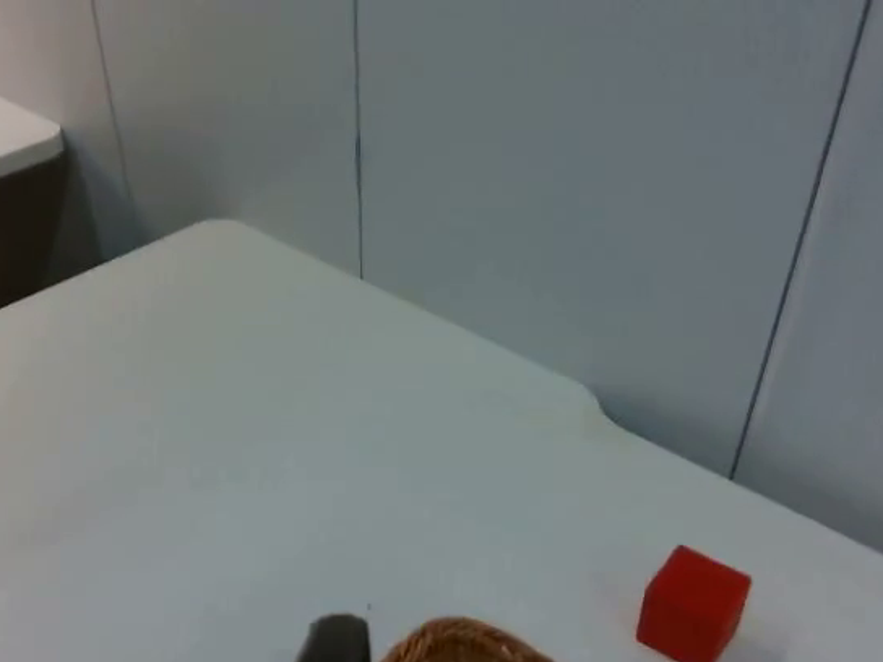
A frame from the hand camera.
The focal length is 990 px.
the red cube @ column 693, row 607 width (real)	6.2 cm
